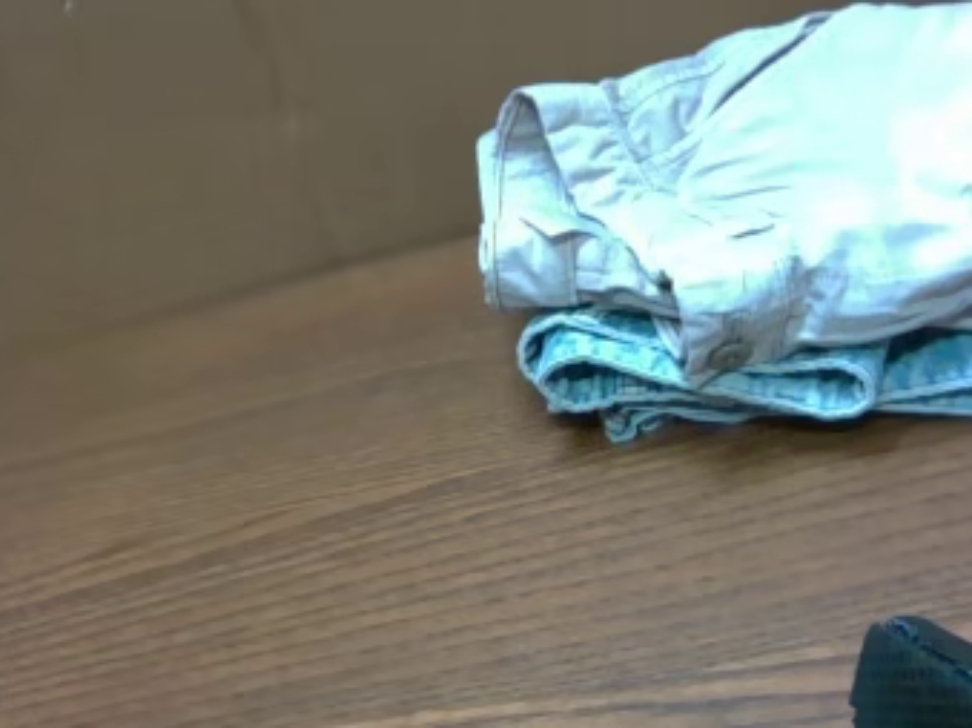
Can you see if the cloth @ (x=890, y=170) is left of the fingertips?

No

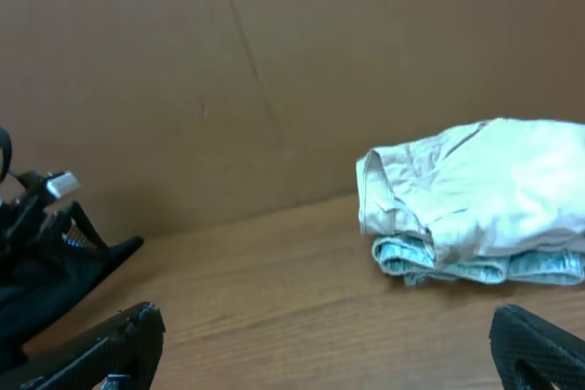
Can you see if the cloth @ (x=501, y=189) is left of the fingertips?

No

